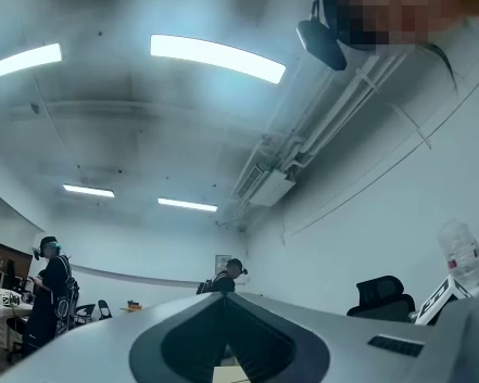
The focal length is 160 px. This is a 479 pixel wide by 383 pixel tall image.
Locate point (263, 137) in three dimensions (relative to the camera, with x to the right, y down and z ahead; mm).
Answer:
(308, -701, 2073)

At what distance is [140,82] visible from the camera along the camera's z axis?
1.94 meters

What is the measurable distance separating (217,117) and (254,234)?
3.27 meters

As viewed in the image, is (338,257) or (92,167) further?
(92,167)

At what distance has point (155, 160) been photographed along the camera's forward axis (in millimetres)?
3034

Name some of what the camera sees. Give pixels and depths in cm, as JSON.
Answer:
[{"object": "ceiling", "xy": [101, 117], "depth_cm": 198.9}]

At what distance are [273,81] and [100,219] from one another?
5.15 meters

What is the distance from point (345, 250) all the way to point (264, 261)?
7.190 ft

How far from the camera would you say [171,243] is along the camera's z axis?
415.6 centimetres

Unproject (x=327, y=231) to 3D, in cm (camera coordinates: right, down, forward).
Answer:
(130.7, 56.8, 221.7)

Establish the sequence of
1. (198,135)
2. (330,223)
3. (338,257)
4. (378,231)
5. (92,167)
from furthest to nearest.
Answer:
1. (92,167)
2. (198,135)
3. (330,223)
4. (338,257)
5. (378,231)

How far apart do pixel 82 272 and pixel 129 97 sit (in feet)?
14.32

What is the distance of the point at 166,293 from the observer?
3.50 meters

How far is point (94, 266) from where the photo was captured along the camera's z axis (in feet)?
10.08

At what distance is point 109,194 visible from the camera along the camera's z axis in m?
2.79

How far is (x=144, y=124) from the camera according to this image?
2.23 meters

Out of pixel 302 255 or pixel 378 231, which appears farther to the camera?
pixel 302 255

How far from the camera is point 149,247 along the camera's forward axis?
12.729 ft
